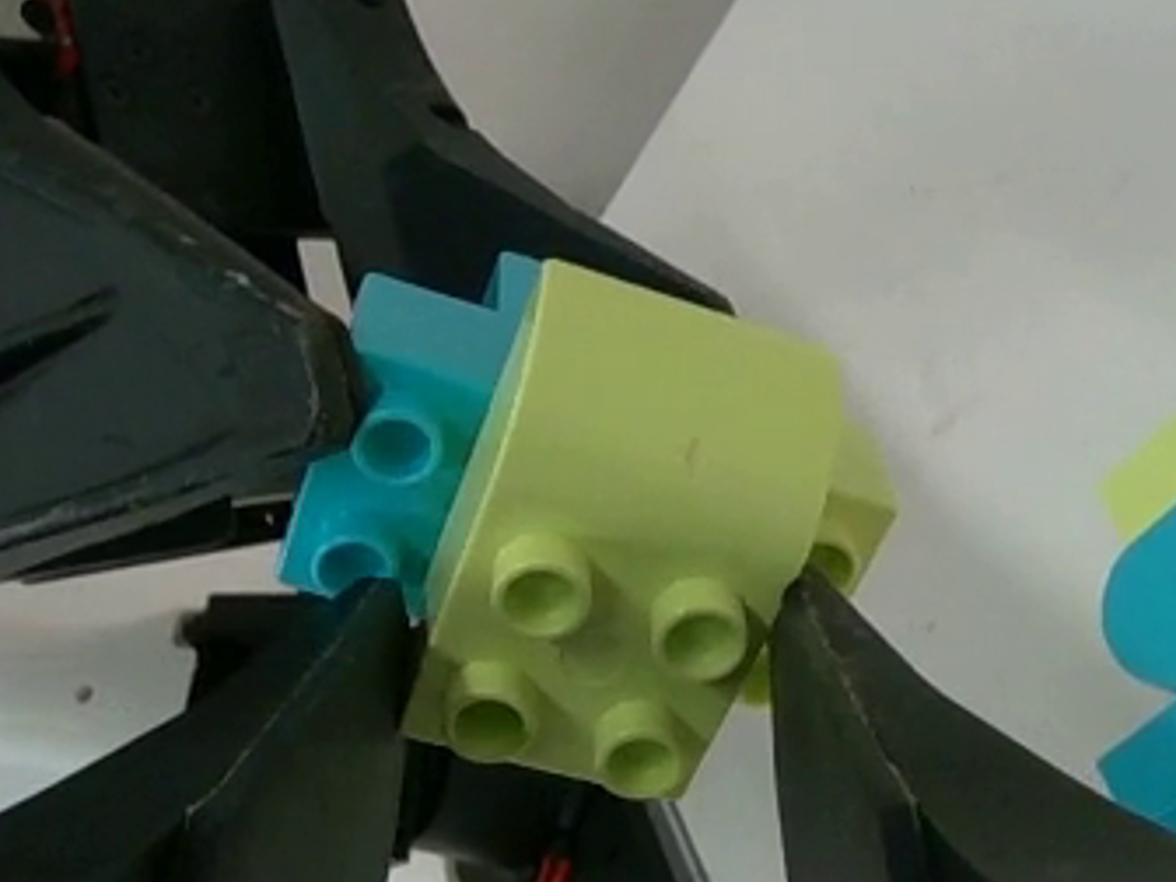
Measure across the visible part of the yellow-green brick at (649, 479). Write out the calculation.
True span ≈ 5.0 cm
Edge pixels: (557, 770), (702, 313)
Apparent span = √((702 - 557)² + (770 - 313)²) = 479 px
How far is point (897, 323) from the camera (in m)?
0.464
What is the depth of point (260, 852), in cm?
9.1
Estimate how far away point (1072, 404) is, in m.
0.388
